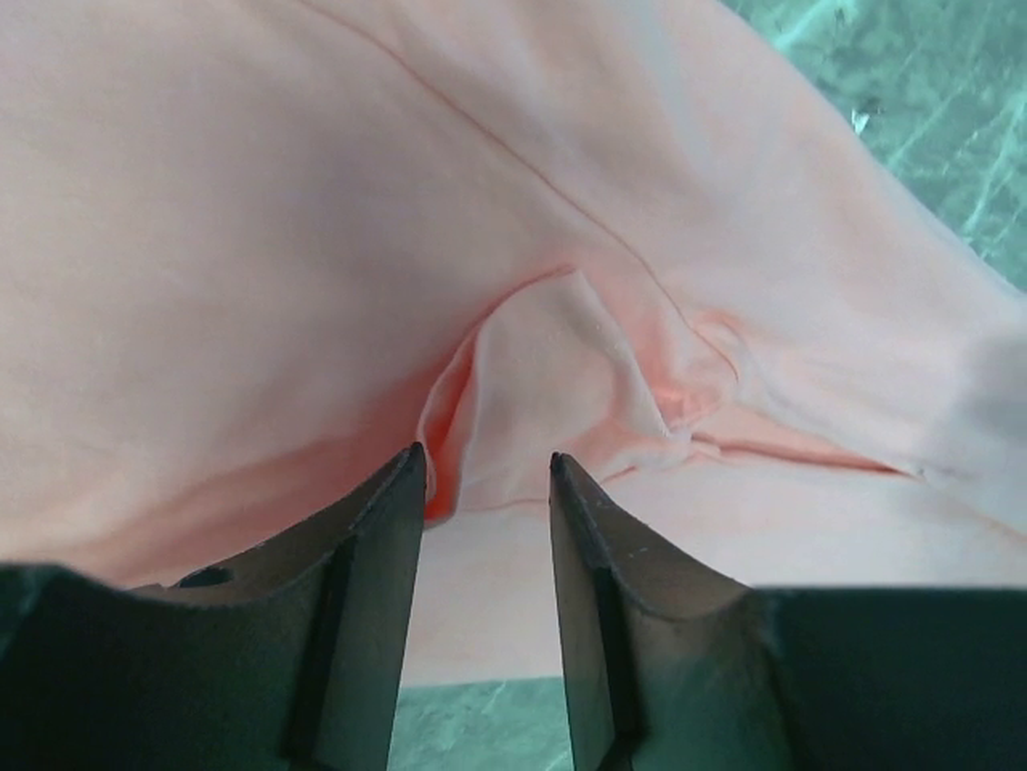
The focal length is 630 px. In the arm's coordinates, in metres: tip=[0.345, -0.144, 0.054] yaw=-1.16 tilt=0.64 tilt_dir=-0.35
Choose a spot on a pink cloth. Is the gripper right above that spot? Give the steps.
Pink cloth: at (546, 370)
Spot straight below the gripper: (435, 407)
Gap right in the picture ≈ 0.033 m
Gap up in the picture ≈ 0.008 m
Picture right, in the arm's axes = (cos(yaw), sin(yaw)) = (cos(-1.16), sin(-1.16)) = (0.399, -0.917)
Picture up, in the arm's axes = (-sin(yaw), cos(yaw)) = (0.917, 0.399)
Move = gap right · picture right + gap up · picture up = 0.033 · (0.399, -0.917) + 0.008 · (0.917, 0.399) = (0.021, -0.027) m
Target = tip + move = (0.345, -0.144) + (0.021, -0.027) = (0.366, -0.171) m
Length of the move = √(0.021² + (-0.027)²) = 0.034 m
Lined up (within 0.02 m)? 0.034 ≥ 0.02, so no
